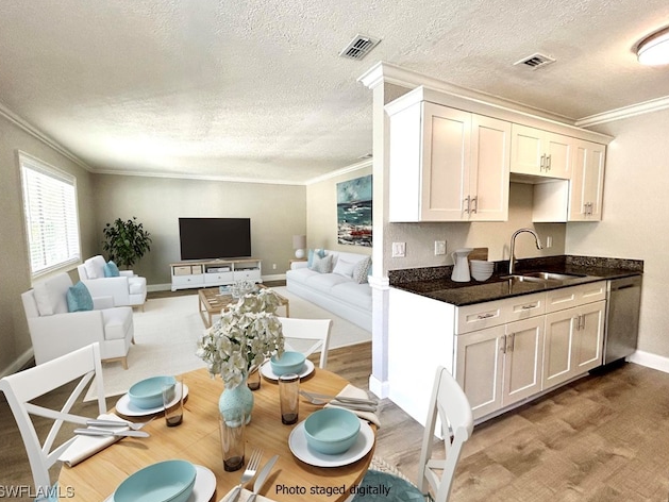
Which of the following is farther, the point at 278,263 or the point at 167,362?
the point at 278,263

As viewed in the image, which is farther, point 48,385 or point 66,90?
point 66,90

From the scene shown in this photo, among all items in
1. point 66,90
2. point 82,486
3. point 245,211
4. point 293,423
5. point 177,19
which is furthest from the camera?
point 245,211

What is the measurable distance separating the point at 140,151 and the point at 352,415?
204 inches

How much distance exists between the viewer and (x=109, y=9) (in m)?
1.66

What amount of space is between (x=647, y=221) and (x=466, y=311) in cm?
255

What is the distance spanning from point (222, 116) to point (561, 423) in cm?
398

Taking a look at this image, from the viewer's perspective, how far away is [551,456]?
1896 millimetres

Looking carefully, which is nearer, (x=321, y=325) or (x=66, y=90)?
(x=321, y=325)

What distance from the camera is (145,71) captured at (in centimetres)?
232

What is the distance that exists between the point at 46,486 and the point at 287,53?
2509 millimetres

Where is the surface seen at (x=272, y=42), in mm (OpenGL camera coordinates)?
(-390, 1322, -1962)

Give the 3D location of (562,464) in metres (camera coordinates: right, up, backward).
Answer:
(1.34, -1.26, -1.84)

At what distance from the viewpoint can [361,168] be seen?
5991 millimetres

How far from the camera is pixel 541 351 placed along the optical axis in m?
2.36

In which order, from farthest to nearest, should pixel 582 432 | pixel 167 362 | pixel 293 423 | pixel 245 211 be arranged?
pixel 245 211, pixel 167 362, pixel 582 432, pixel 293 423

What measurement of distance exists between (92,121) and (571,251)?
18.4 feet

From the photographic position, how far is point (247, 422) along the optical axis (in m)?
1.04

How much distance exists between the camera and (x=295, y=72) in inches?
92.9

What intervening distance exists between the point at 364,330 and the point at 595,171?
3072 mm

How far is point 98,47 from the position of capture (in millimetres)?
2022

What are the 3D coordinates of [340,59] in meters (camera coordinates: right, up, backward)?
(0.04, 1.33, -2.16)

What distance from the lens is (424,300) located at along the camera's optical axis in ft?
7.07
